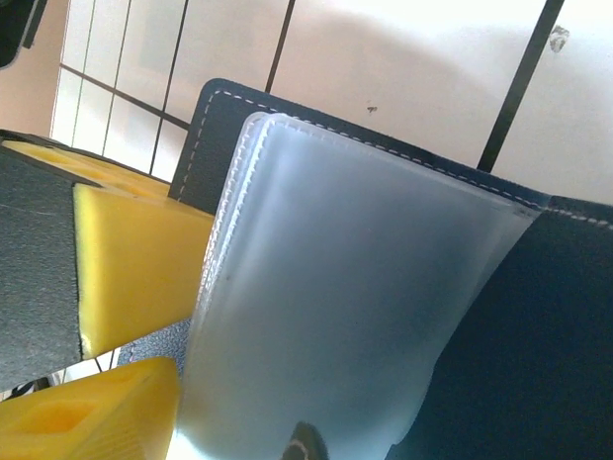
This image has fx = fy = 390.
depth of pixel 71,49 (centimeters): 41
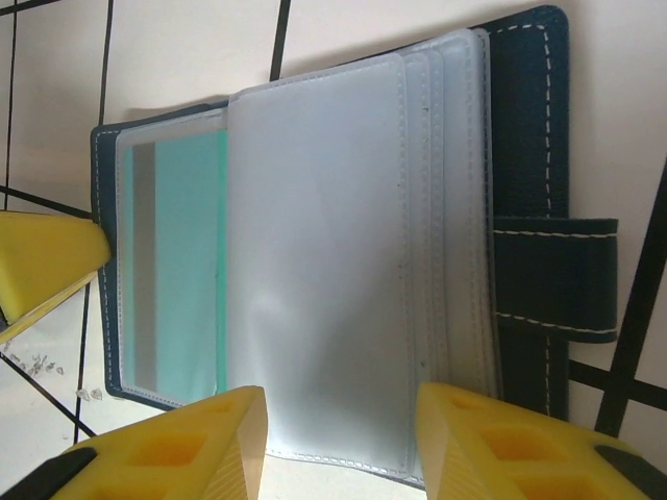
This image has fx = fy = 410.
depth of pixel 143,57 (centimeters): 16
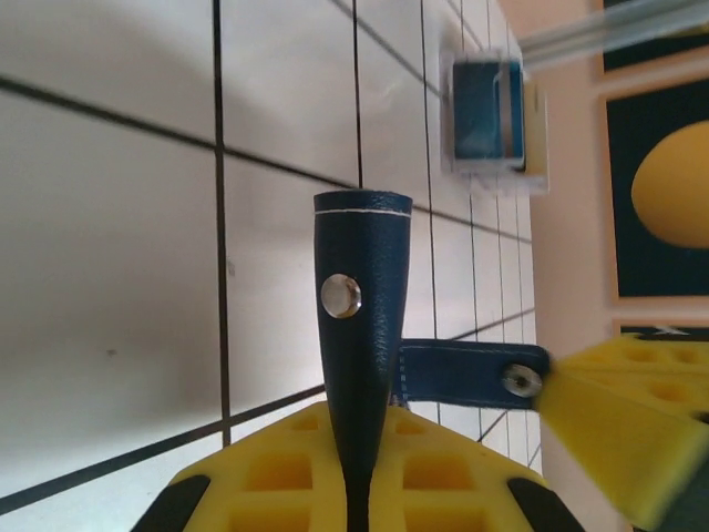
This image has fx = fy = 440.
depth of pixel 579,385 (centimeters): 12
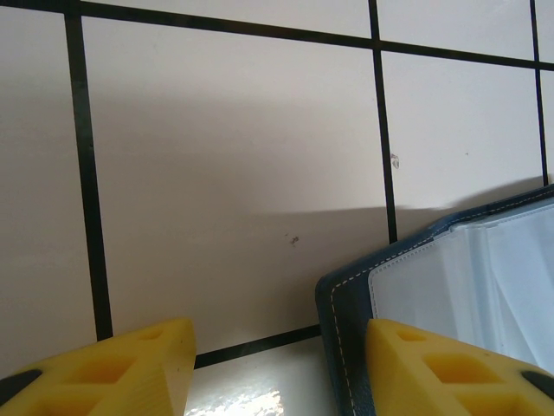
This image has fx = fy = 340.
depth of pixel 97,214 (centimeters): 9
